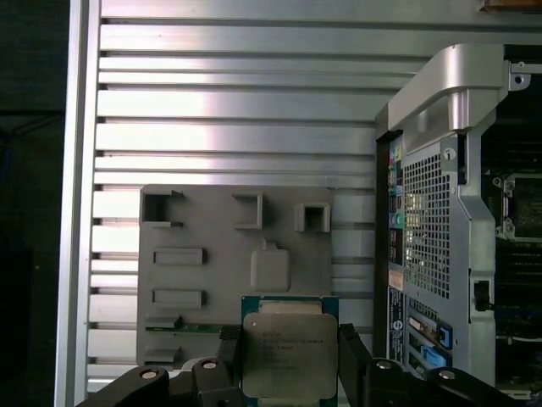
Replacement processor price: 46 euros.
whats closer to the camera the spot at 288,355 or pixel 202,164
Answer: the spot at 288,355
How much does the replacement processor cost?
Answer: 46 euros
Is it pixel 34,102 or pixel 101,353 that's closer to the camera?
Answer: pixel 101,353
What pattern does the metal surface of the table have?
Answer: It has long parallel grooves running from side to side.
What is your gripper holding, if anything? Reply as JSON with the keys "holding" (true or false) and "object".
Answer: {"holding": true, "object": "computer processor"}
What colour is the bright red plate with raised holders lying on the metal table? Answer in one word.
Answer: Grey
